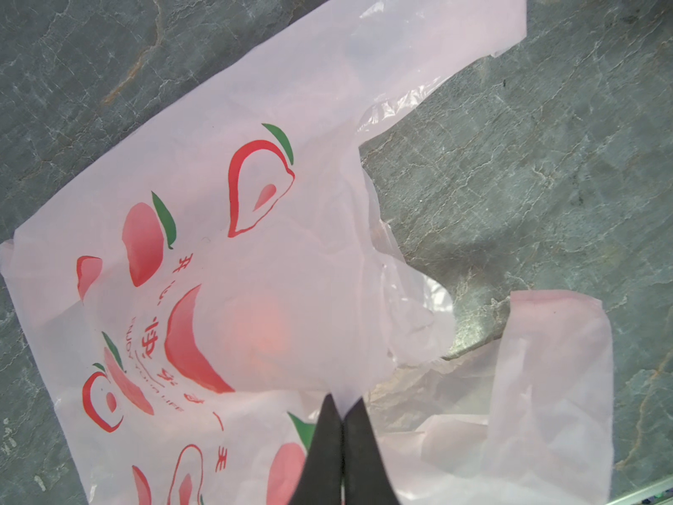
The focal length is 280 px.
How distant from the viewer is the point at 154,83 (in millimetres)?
260

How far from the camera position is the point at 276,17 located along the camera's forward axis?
0.250m

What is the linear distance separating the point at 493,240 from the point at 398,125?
0.126m

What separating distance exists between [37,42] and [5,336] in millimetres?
270

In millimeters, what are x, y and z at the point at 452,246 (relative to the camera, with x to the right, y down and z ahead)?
(103, -5, 252)

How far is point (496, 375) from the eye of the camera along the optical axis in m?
0.246

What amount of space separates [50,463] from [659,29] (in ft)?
2.201

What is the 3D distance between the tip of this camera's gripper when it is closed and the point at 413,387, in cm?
18.1

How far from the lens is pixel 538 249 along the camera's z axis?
0.248 m

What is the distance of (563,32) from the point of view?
0.780 ft

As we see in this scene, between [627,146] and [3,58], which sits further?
[3,58]

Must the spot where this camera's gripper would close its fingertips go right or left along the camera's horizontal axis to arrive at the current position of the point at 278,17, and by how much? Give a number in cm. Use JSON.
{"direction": "left", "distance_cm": 5.1}

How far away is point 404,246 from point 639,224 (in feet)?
0.652

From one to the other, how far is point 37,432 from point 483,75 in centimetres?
53.1

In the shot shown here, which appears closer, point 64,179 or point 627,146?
point 627,146

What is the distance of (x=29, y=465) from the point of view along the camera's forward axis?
0.287 metres

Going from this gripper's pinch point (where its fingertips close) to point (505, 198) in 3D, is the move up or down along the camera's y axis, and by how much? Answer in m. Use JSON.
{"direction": "up", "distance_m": 0.094}

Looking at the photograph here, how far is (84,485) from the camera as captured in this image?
0.279 m

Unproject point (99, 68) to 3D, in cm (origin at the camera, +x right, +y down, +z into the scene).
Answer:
(-22.3, -16.2, 26.3)

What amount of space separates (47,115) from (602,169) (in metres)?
0.507

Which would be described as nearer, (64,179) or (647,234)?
(647,234)

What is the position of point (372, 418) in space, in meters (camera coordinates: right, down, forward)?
(0.032, 0.136, 0.250)

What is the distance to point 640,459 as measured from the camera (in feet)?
0.828

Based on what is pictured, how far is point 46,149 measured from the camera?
269mm

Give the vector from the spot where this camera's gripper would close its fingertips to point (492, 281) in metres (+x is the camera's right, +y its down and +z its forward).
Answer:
(0.139, -0.026, 0.157)
